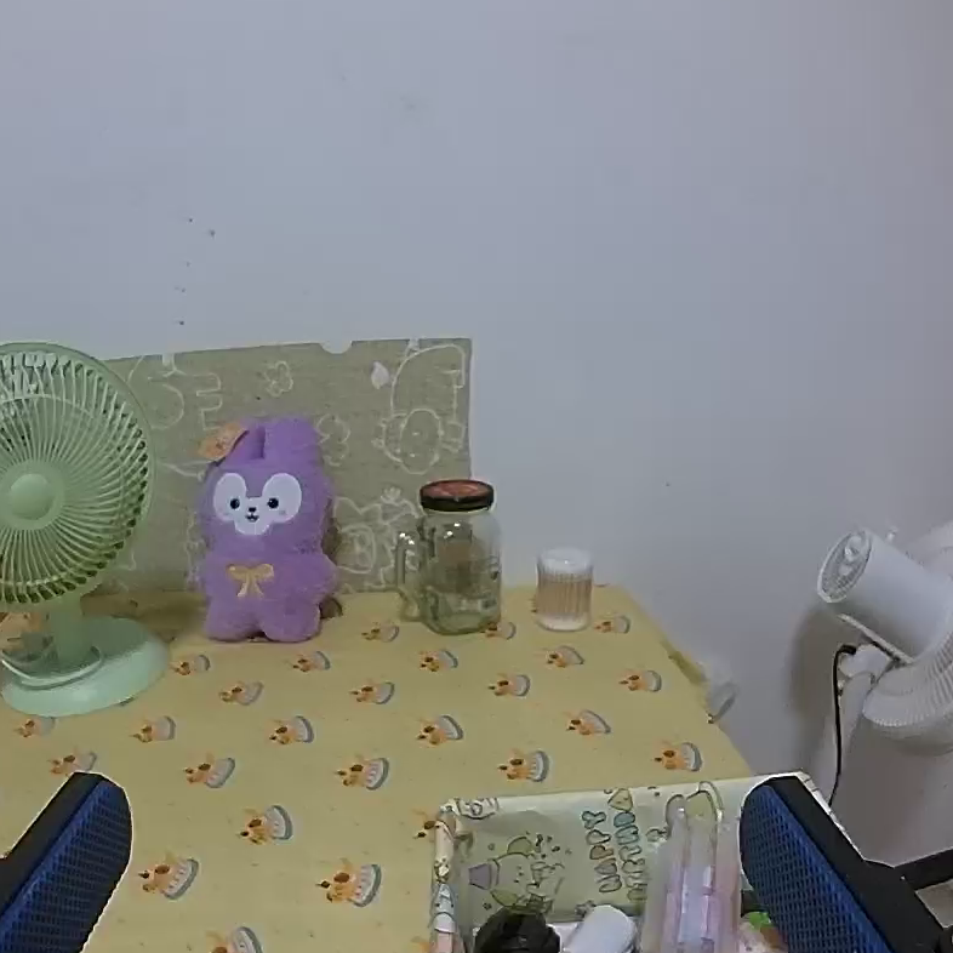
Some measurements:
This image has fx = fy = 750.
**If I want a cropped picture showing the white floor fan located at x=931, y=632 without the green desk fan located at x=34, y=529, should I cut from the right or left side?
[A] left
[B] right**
A

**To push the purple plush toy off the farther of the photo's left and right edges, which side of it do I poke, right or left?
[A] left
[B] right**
A

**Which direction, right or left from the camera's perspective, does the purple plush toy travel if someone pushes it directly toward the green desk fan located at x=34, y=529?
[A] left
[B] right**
A

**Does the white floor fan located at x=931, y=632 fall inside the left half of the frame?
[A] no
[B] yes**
A

